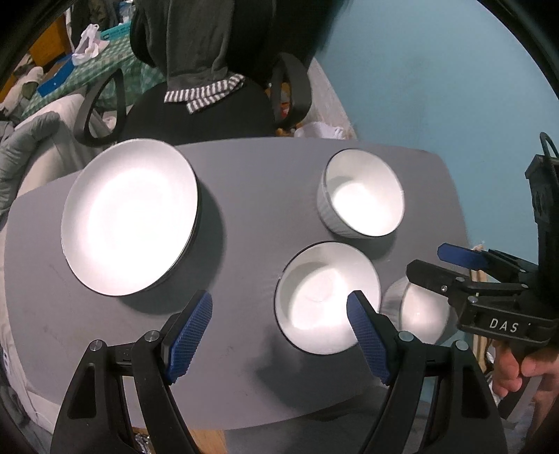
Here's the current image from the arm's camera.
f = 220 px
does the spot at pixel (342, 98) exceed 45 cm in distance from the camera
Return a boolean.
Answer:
true
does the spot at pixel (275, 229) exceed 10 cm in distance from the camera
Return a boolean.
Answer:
true
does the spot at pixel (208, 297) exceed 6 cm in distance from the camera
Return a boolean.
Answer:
true
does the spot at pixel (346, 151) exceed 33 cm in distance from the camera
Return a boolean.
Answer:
false
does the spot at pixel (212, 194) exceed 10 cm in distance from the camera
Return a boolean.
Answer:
true
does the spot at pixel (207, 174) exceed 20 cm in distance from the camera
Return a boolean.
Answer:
true
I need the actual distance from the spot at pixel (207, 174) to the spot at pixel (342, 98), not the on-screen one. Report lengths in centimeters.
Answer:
72.4 cm
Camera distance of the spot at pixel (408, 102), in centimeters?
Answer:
41.1 cm
